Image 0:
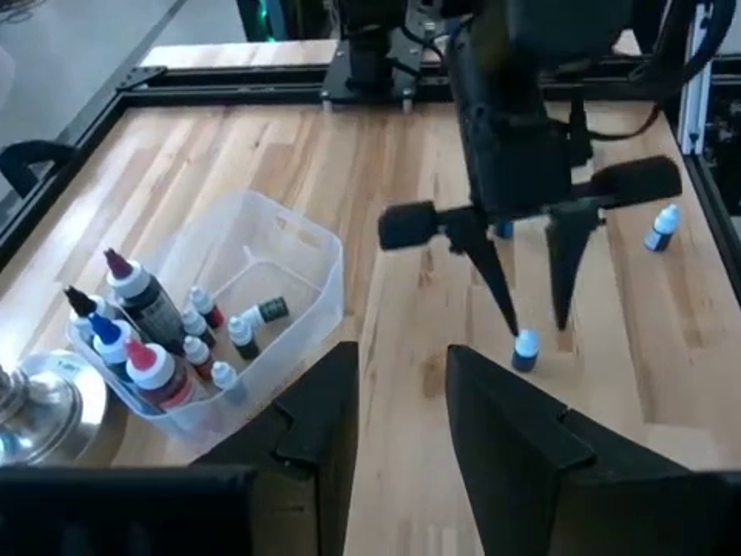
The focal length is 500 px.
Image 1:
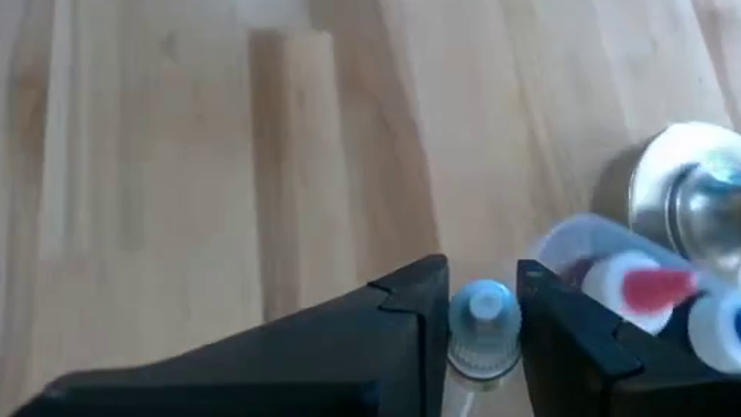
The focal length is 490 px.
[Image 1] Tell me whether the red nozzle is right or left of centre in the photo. right
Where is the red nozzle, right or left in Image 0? left
